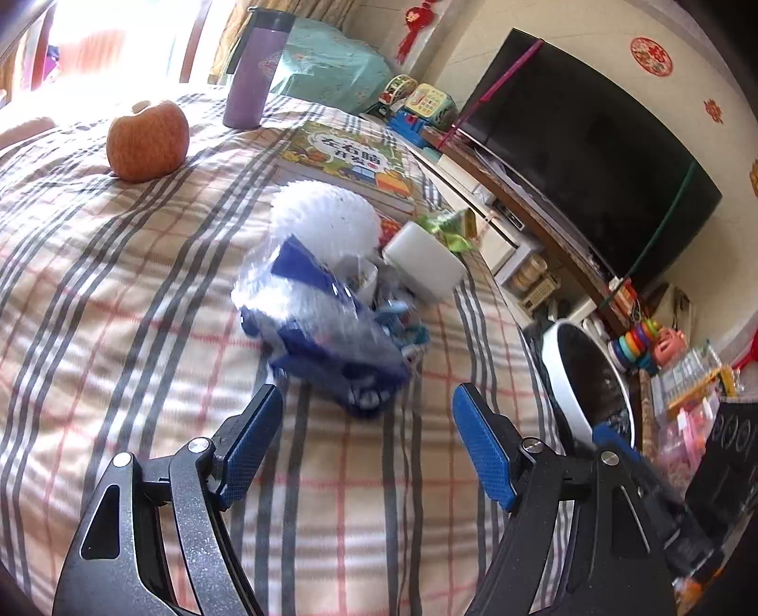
The real width of the white foam block at [423, 267] is roughly 5.0 centimetres.
The distance between the camera and the purple flask at [253, 71] comes out to 27.9 centimetres.
The estimated depth of the apple at [146, 140] from the camera is 17.6 centimetres.
In camera coordinates, the white foam block at [423, 267] has a depth of 17.3 centimetres.
Measured from the camera, the picture book at [350, 160] is 32.6 centimetres away.
